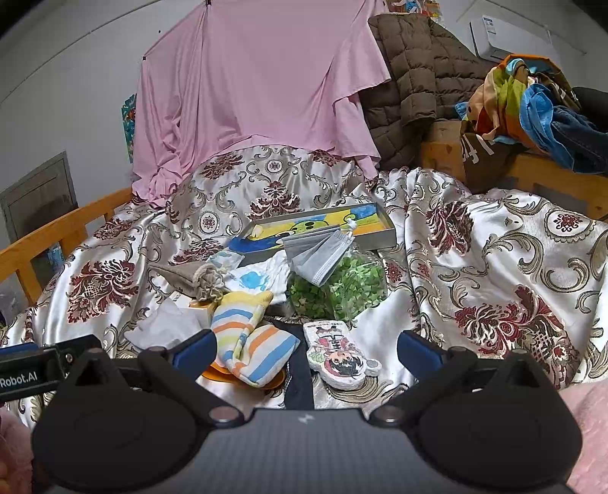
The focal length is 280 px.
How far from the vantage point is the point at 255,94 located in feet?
3.70

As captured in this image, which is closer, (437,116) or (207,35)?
(437,116)

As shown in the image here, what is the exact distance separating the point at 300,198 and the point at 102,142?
4.233ft

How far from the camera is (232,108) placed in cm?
111.9

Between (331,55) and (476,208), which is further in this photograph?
(331,55)

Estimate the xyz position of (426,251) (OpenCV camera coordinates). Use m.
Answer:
(0.210, -0.023, 0.470)

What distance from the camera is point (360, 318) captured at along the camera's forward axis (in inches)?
14.14

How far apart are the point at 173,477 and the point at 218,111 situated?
141.7 centimetres

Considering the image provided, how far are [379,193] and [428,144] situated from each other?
24.2 cm

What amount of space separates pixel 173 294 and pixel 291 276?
18.8 cm

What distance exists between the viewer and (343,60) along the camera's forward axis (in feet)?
2.93

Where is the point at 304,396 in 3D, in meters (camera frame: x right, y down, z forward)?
(-0.004, 0.134, 0.265)

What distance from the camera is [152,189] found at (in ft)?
3.11

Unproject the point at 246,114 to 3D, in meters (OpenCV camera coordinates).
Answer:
(-0.282, -0.685, 1.138)

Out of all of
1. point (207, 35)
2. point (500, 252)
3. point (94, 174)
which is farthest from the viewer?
point (94, 174)

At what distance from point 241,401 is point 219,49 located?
4.728ft

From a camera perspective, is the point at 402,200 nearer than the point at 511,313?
No

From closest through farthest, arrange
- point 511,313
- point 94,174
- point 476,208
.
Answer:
point 511,313, point 476,208, point 94,174

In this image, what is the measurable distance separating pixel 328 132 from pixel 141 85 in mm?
1008

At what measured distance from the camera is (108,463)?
0.03 meters

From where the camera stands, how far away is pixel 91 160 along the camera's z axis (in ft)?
3.95

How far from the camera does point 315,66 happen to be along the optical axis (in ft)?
3.60

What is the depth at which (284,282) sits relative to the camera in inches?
16.01
